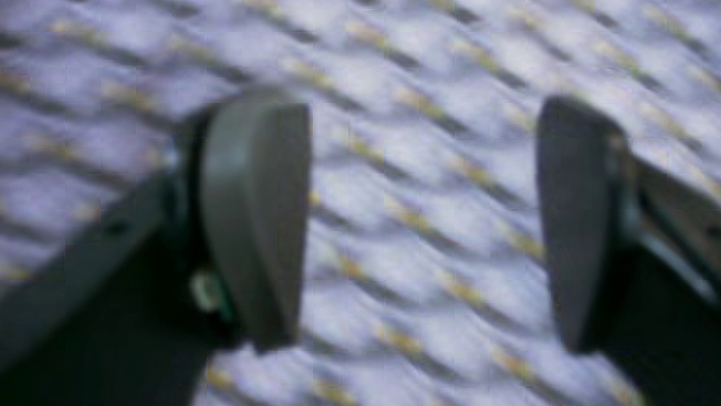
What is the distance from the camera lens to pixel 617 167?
0.270 ft

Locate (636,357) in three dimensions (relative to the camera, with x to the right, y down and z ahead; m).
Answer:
(0.040, 0.022, 0.085)

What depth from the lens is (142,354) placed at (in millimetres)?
82

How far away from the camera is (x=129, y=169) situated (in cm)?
20.0

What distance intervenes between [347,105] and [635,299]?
139 millimetres

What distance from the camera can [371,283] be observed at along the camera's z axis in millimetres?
199

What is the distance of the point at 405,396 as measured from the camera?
0.195 m

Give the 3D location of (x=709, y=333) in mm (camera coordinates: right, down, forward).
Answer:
(41, 15, 68)

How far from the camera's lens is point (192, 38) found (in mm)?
207

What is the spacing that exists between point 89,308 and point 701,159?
8.41 inches

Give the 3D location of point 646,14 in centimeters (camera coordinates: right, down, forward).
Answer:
(11.1, -7.3, 22.2)

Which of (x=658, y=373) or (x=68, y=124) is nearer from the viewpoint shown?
(x=658, y=373)

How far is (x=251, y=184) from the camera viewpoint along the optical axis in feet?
0.286

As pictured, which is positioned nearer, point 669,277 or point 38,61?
point 669,277

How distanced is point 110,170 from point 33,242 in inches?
1.20

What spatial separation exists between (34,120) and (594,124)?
178 millimetres

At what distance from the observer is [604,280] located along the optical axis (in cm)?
8.5

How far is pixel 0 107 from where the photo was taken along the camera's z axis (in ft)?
0.658

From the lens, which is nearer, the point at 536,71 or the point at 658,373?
the point at 658,373

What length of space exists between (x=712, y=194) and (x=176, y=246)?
0.199 m

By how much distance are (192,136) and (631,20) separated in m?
0.192
